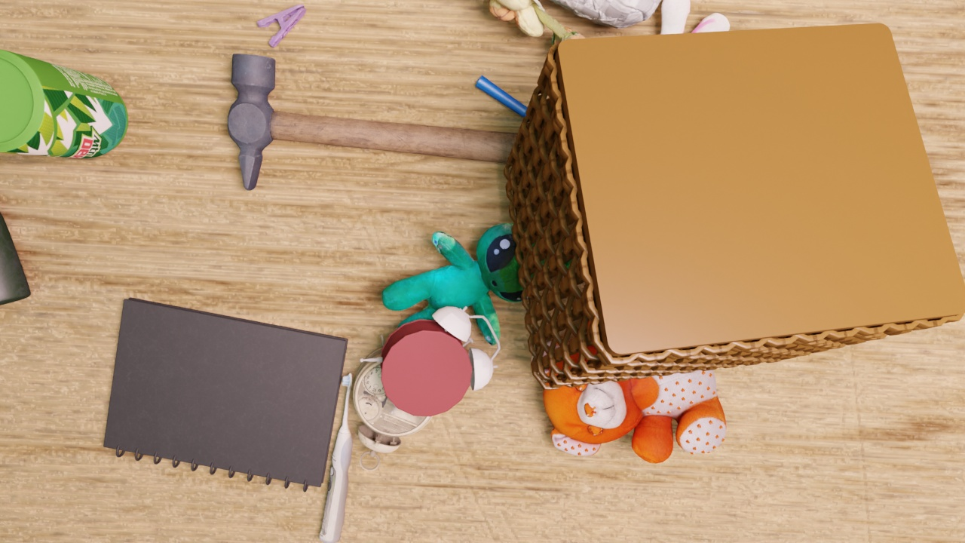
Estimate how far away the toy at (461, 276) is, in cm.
68.2
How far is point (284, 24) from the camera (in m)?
0.673
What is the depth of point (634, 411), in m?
0.634
